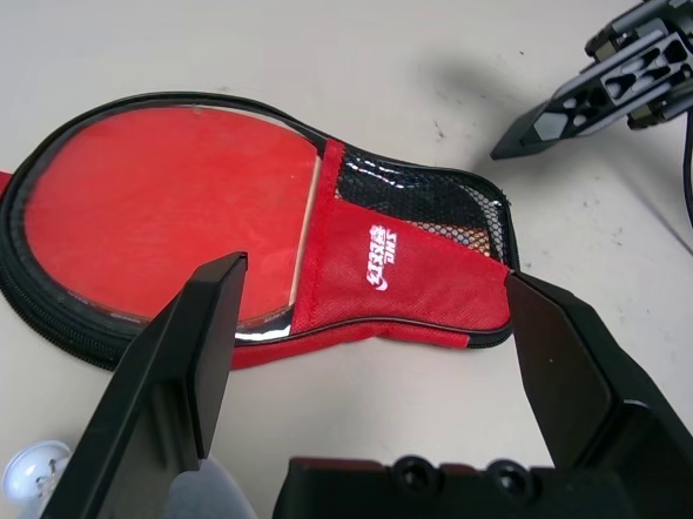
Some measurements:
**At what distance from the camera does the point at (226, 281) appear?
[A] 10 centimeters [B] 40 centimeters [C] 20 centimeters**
A

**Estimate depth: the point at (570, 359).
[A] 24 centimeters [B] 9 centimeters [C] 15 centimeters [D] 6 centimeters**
B

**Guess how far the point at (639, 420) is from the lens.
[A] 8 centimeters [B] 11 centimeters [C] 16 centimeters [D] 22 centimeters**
A

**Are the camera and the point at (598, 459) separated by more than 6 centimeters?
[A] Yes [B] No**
A

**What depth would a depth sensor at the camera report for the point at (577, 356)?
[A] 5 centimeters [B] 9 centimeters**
B

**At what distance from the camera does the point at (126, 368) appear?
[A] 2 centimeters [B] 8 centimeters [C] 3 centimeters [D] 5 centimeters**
B

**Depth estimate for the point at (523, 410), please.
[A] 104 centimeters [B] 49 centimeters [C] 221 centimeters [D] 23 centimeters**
D

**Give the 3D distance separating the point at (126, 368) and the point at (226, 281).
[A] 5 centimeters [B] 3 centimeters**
B

